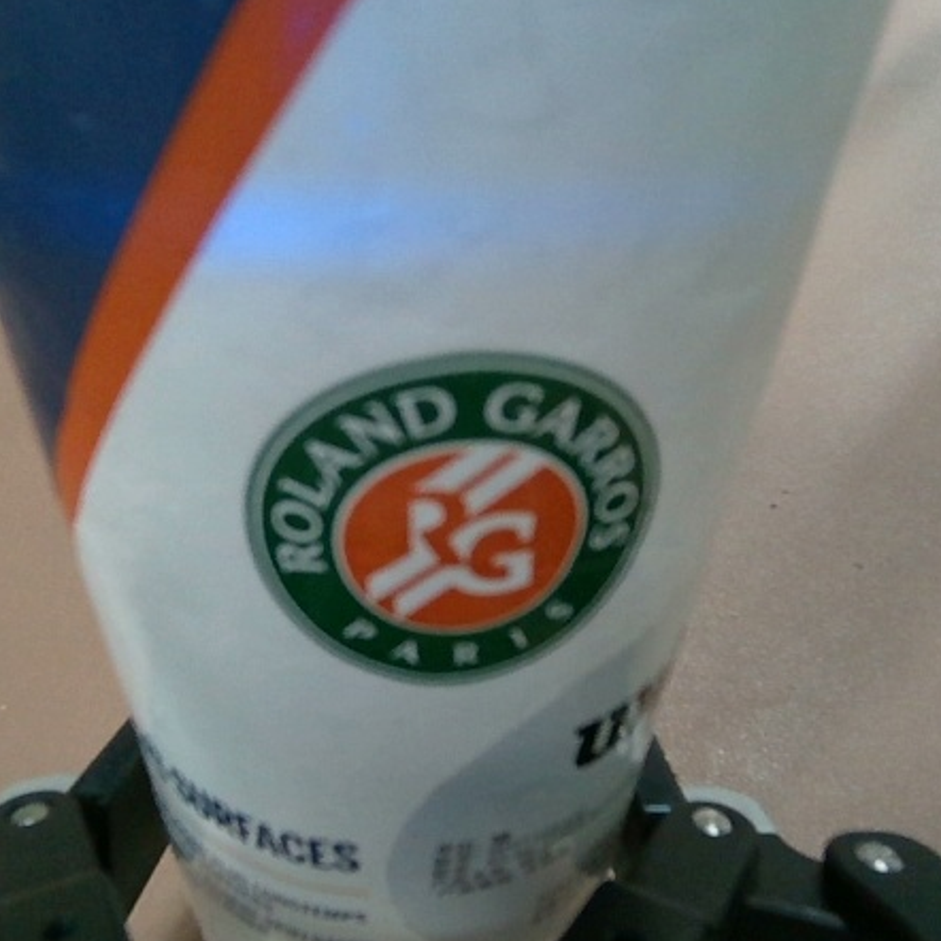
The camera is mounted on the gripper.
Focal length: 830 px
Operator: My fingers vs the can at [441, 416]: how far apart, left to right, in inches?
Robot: Right 0.4 inches.
